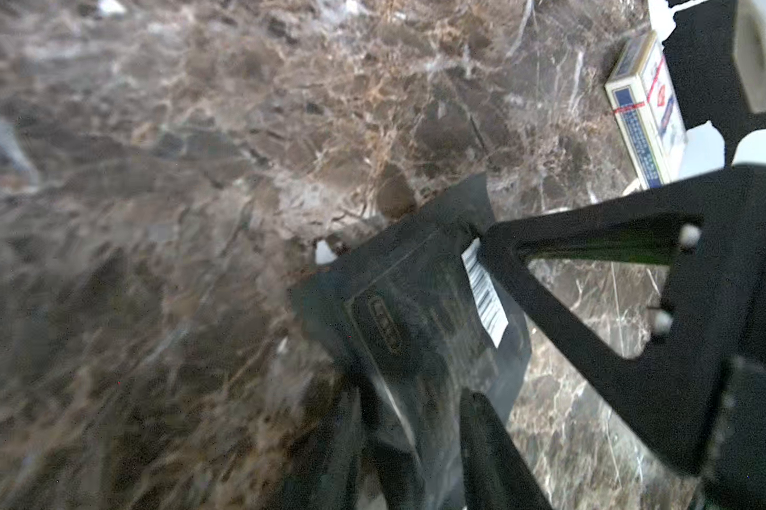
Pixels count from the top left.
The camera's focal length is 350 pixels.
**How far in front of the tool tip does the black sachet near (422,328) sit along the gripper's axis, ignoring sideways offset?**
18mm

